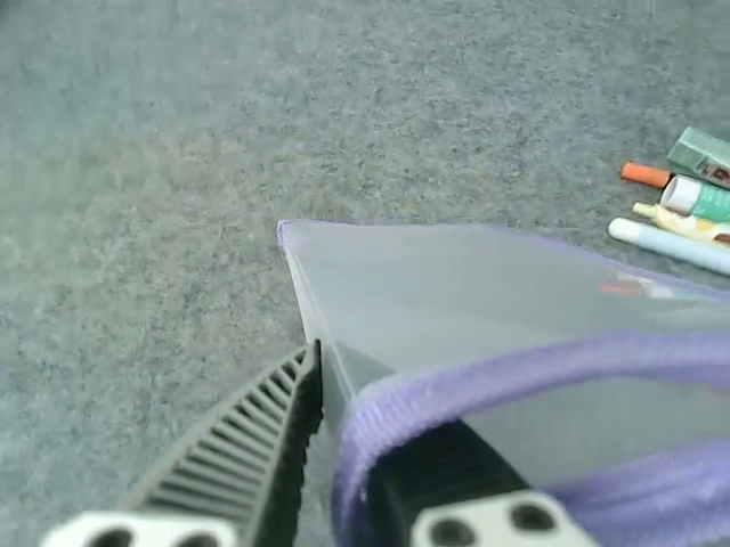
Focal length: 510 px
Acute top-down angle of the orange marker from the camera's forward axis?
69 degrees

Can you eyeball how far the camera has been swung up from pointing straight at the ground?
30 degrees

